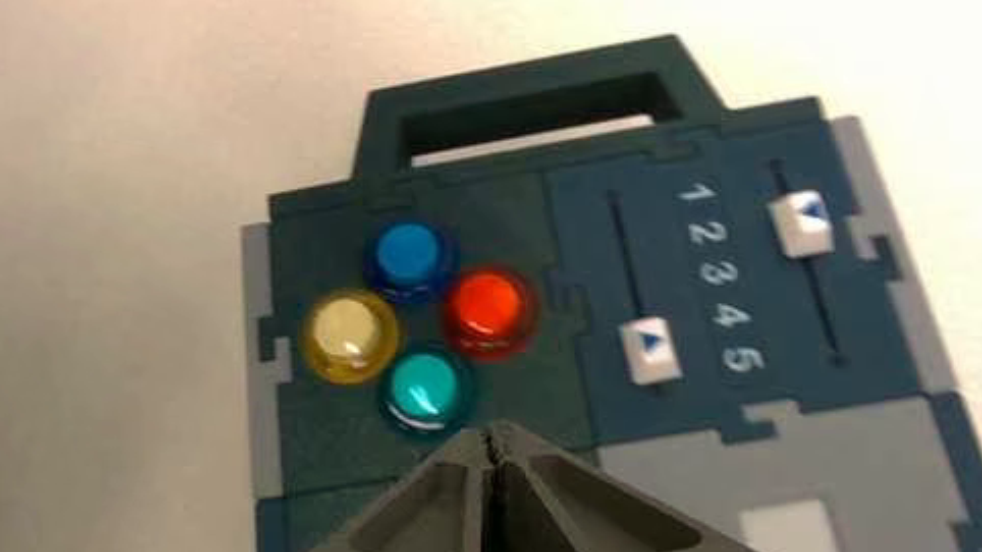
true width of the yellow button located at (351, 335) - 3.2 cm.
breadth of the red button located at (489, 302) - 2.9 cm.
